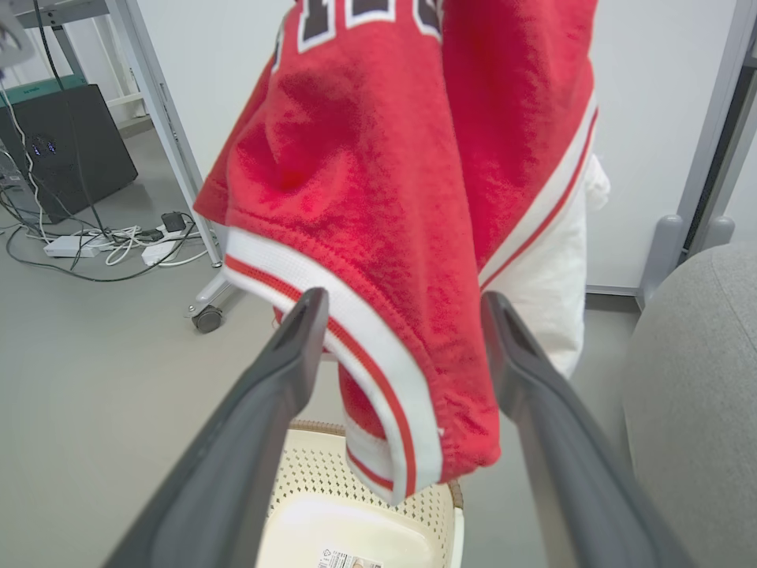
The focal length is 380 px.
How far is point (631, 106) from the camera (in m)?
0.58
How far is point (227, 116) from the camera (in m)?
0.75
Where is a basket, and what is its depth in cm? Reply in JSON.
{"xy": [334, 527], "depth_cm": 51.0}
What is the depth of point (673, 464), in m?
0.33
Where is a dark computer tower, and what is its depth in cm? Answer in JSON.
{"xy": [68, 109], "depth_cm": 153.8}
